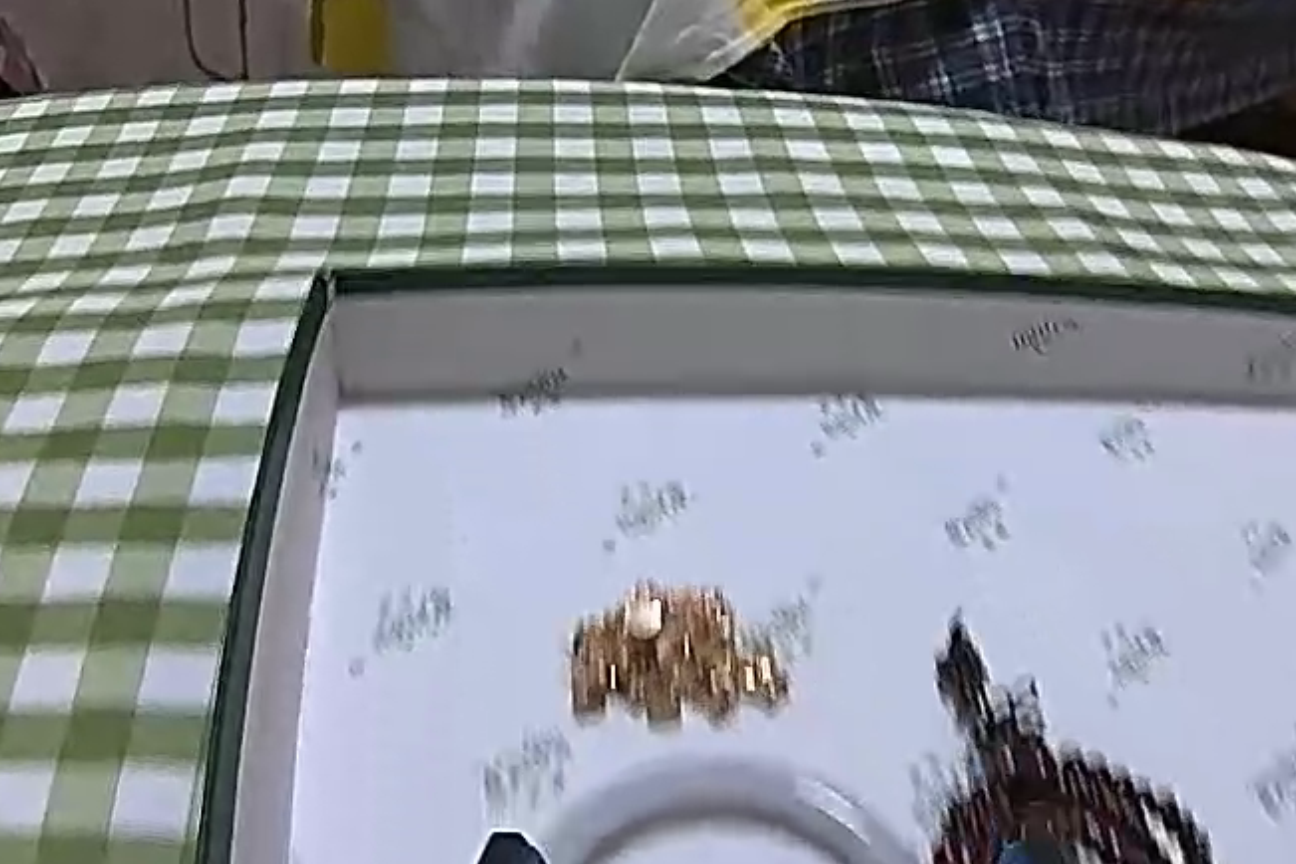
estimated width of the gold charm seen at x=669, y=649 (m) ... 0.040
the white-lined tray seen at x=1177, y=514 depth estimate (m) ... 0.288
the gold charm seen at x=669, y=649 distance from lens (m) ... 0.237
